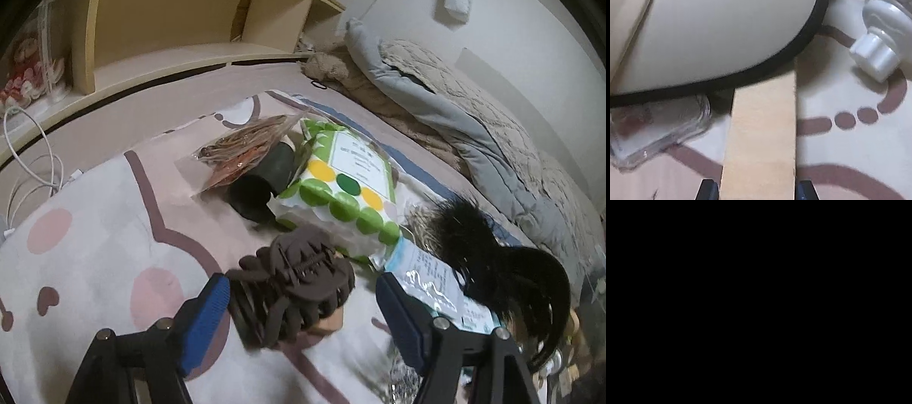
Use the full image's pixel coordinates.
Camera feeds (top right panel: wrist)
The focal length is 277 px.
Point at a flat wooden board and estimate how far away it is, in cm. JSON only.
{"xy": [761, 165], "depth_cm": 12.2}
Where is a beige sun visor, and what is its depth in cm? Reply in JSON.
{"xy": [683, 13], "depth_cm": 13.9}
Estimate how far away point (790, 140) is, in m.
0.127
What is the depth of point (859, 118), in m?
0.142
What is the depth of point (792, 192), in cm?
11.2
